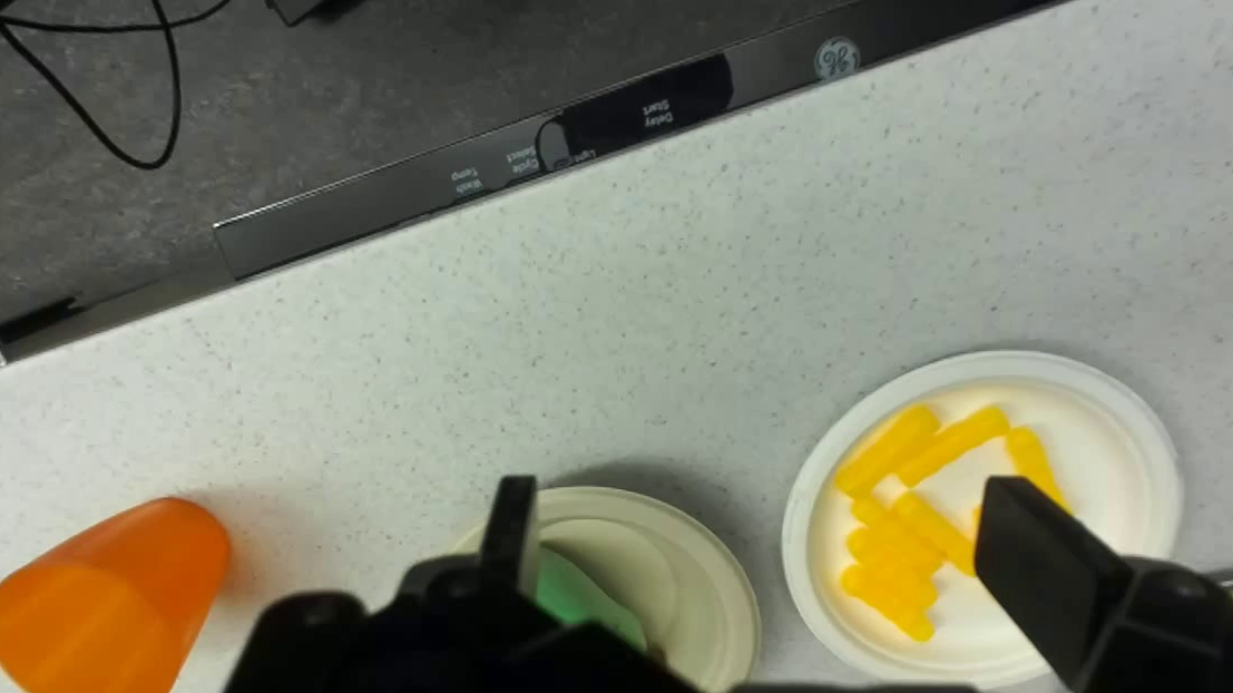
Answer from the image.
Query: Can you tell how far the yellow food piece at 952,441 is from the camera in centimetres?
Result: 36.6cm
